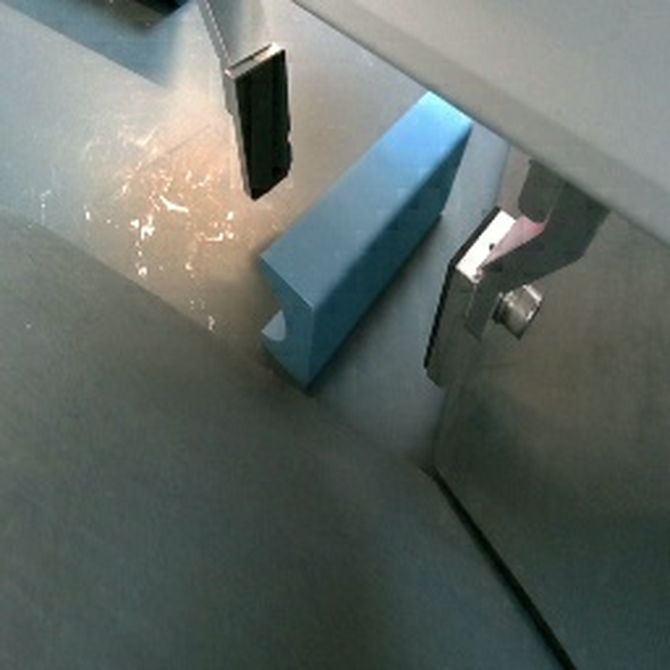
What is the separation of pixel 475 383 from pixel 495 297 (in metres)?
0.039

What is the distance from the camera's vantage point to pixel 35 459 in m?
0.068

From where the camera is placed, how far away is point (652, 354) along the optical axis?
0.104m

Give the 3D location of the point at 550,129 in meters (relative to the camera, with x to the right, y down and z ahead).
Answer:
(0.034, -0.024, 0.062)

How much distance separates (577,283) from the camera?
13.3 cm

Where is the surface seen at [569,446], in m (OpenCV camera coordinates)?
(0.063, 0.022, 0.106)

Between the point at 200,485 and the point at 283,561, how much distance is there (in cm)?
2.0

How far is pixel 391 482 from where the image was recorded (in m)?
0.116

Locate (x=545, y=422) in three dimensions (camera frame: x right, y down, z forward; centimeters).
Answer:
(6.1, 1.9, 11.4)

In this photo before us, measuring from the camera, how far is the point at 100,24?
9.09 inches

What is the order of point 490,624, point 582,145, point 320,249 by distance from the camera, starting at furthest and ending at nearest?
1. point 320,249
2. point 490,624
3. point 582,145

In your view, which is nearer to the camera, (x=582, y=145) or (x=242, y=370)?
(x=582, y=145)

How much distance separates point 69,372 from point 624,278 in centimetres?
15.2

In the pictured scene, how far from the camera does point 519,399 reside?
0.407 ft

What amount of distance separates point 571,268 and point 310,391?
96 millimetres

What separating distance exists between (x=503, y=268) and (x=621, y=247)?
5.8 cm

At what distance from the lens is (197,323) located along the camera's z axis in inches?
6.08

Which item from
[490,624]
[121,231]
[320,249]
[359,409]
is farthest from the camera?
[121,231]

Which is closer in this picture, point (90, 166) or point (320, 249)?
point (320, 249)

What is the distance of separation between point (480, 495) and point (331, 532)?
51 mm

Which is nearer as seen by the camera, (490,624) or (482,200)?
(490,624)

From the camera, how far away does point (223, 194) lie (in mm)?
186

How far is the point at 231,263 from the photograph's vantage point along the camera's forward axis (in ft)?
0.558
